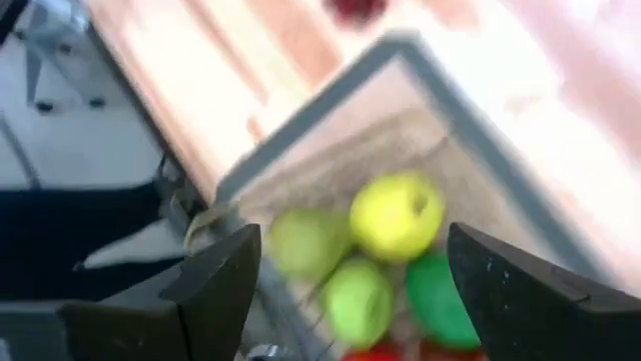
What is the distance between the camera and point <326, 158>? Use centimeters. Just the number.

35.4

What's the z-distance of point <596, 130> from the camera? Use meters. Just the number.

0.270

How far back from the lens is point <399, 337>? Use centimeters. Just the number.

34.3

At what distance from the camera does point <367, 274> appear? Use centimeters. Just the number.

29.5

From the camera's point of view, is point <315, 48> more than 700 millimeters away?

no

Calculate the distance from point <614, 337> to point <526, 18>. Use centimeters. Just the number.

31.3

